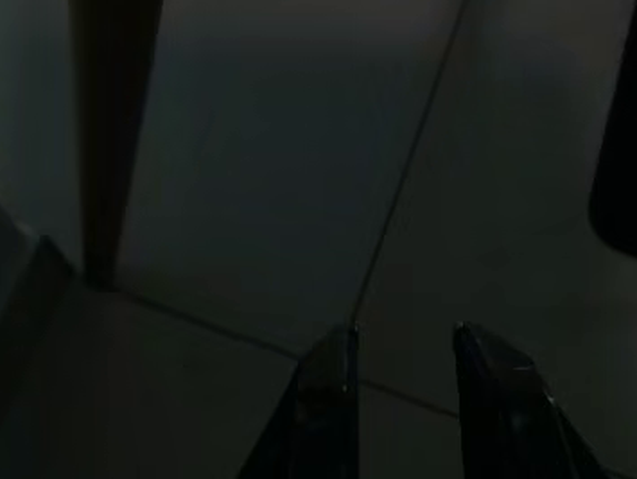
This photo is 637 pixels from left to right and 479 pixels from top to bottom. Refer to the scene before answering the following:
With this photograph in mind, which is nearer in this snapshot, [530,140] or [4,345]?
[4,345]

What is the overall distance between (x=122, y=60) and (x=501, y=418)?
1.247 feet

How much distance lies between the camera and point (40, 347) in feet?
2.074

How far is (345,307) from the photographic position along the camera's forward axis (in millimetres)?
685

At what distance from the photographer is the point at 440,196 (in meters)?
0.736

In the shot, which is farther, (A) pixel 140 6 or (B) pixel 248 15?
(B) pixel 248 15

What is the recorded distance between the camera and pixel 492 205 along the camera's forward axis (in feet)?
2.424

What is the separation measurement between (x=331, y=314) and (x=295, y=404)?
23.50 inches

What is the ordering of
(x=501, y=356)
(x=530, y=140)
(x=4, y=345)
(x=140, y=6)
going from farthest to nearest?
1. (x=530, y=140)
2. (x=4, y=345)
3. (x=140, y=6)
4. (x=501, y=356)

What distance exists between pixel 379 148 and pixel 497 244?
155 millimetres

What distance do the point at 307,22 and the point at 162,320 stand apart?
13.96 inches

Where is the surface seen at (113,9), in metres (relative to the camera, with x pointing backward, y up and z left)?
(-0.382, 0.117, 0.104)

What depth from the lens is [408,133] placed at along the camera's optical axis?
0.756 m

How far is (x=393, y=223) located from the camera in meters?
0.722

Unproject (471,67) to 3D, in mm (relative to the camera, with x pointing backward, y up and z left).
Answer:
(-791, 185, -165)

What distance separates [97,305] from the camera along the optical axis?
25.71 inches

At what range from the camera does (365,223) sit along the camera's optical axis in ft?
2.356

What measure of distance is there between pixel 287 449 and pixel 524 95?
0.764 m

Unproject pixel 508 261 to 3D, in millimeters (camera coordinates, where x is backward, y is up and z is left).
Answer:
(-721, -23, -190)

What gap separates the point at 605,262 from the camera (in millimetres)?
730

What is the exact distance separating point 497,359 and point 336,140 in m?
0.662

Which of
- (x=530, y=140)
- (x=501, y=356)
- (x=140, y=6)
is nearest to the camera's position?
(x=501, y=356)

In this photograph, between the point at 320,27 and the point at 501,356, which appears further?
the point at 320,27
